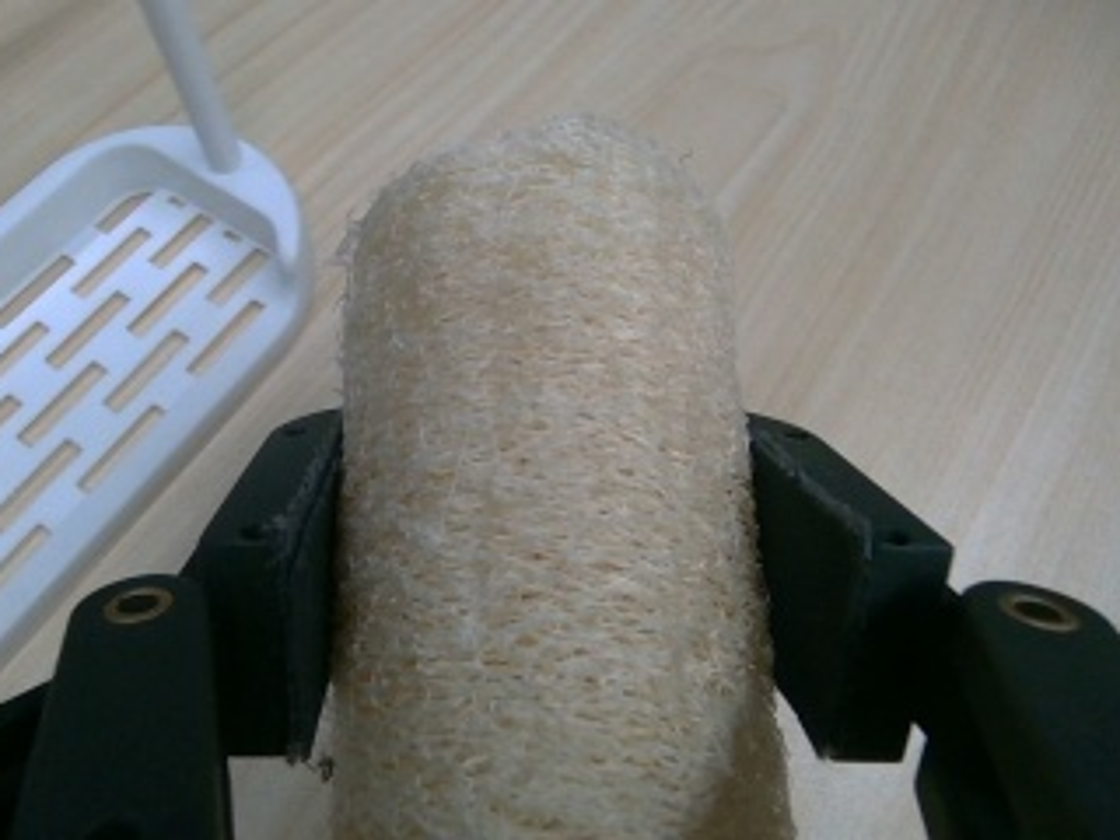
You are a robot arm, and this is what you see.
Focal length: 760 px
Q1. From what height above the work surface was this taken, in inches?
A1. 5.8

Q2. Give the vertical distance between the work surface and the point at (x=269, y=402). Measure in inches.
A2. 0.0

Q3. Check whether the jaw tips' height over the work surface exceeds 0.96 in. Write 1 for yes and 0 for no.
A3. 1

